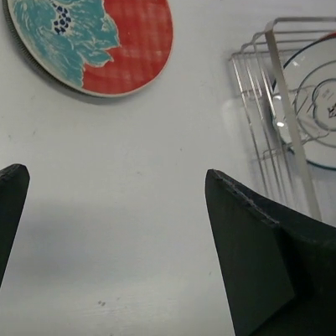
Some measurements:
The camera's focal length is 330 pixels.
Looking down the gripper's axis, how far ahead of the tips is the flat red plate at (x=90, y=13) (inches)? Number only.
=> 11.4
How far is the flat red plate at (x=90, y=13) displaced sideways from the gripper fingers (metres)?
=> 0.042 to the left
